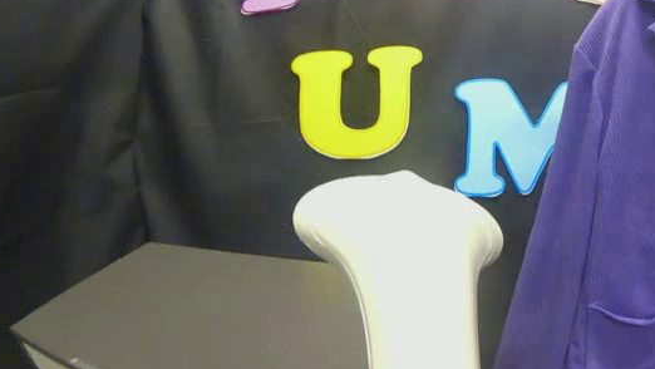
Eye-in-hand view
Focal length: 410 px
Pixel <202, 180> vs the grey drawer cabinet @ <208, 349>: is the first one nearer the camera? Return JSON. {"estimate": false}
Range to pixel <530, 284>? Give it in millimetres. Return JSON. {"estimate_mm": 375}
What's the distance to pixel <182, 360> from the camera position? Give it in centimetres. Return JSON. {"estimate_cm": 34.6}
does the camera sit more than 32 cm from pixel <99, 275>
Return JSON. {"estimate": true}
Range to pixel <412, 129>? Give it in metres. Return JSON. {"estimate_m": 0.947}
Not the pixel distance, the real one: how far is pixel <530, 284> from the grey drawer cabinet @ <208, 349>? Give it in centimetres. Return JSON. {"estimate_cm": 33.8}
